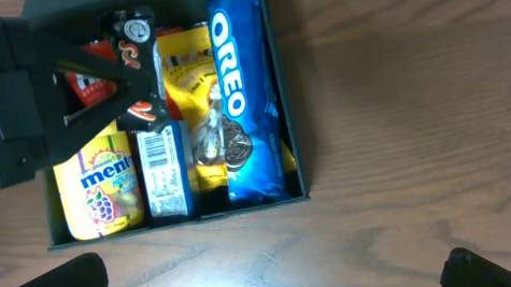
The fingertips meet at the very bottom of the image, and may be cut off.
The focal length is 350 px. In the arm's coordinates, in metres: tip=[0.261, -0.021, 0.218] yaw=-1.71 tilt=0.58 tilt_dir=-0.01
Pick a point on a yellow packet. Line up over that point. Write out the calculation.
Yellow packet: at (96, 176)
Spot straight below the gripper: (293, 224)
Offset right in the image: about -0.137 m
Offset up in the image: about 0.037 m
Image right, in the arm's axes = (cos(yaw), sin(yaw)) = (cos(-1.71), sin(-1.71)) = (-0.139, -0.990)
Image up, in the arm's axes = (-sin(yaw), cos(yaw)) = (0.990, -0.139)
Move = offset right * image right + offset up * image up = -0.137 * (-0.139, -0.990) + 0.037 * (0.990, -0.139) = (0.056, 0.130) m
Target = tip + move = (0.261, -0.021) + (0.056, 0.130) = (0.317, 0.109) m
Distance to move = sqrt(0.056^2 + 0.130^2) = 0.142 m
Lined up to begin with (within 0.02 m)? 0.142 >= 0.02, so no
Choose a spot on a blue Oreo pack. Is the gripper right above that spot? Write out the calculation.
Blue Oreo pack: at (237, 36)
Spot straight below the gripper: (293, 224)
Offset right in the image: about -0.038 m
Offset up in the image: about 0.140 m
Image right, in the arm's axes = (cos(yaw), sin(yaw)) = (cos(-1.71), sin(-1.71)) = (-0.139, -0.990)
Image up, in the arm's axes = (-sin(yaw), cos(yaw)) = (0.990, -0.139)
Move = offset right * image right + offset up * image up = -0.038 * (-0.139, -0.990) + 0.140 * (0.990, -0.139) = (0.144, 0.018) m
Target = tip + move = (0.261, -0.021) + (0.144, 0.018) = (0.405, -0.003) m
Distance to move = sqrt(0.144^2 + 0.018^2) = 0.145 m
Lined up (within 0.02 m)? 0.145 >= 0.02, so no
